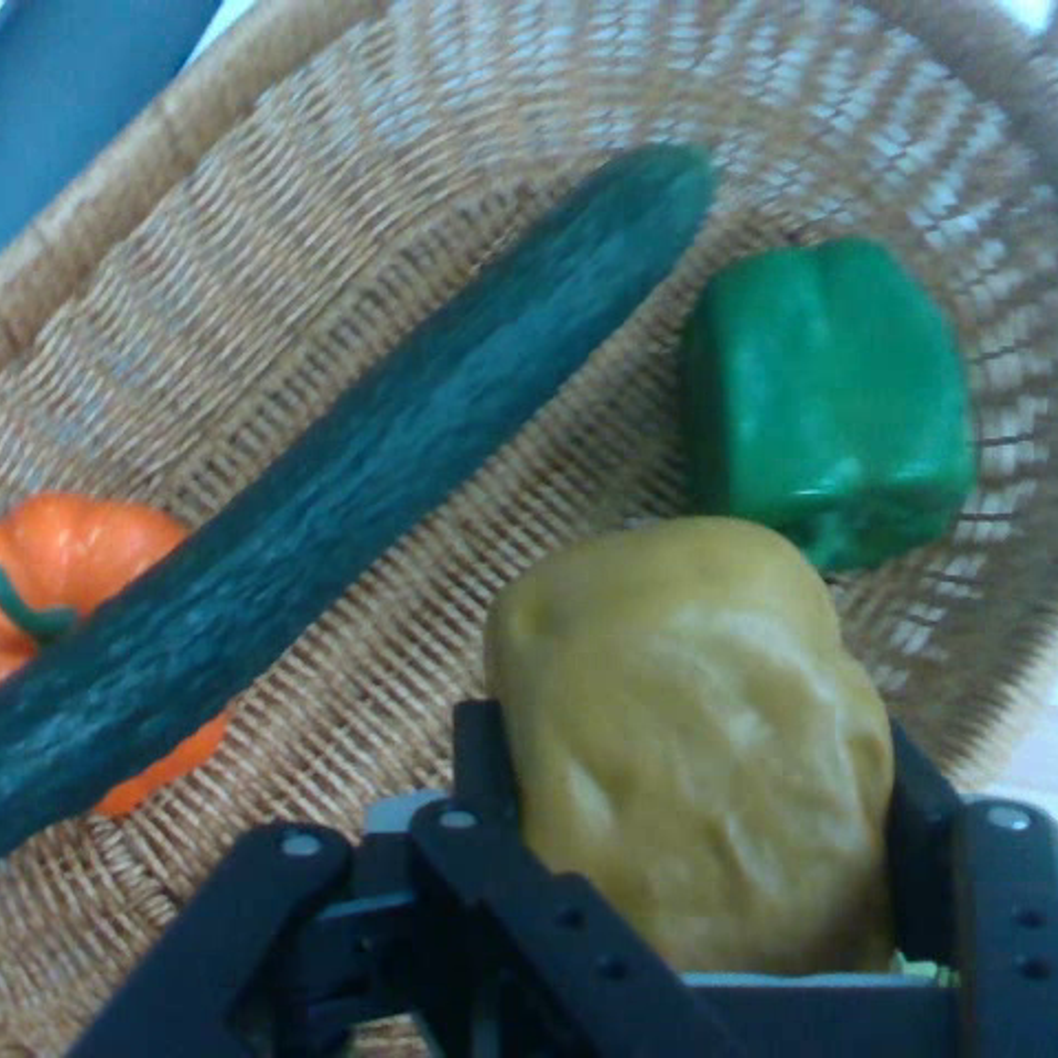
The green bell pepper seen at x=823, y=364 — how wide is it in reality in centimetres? 6.9 centimeters, roughly.
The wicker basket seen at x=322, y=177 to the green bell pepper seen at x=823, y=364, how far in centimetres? It's about 16.4 centimeters.
